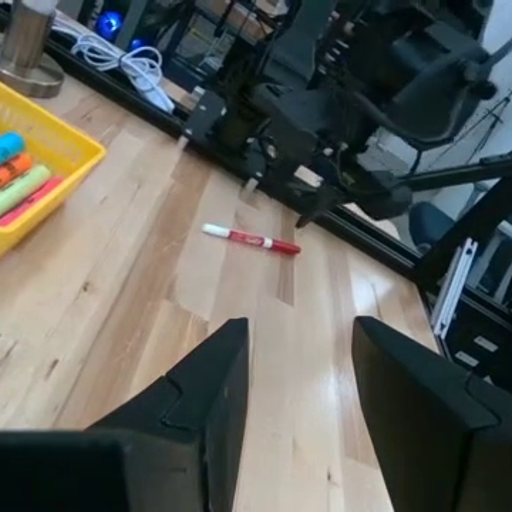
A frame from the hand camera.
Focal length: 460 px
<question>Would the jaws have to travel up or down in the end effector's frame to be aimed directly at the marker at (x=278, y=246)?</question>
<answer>Down</answer>
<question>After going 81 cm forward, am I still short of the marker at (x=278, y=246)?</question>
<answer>Nope</answer>
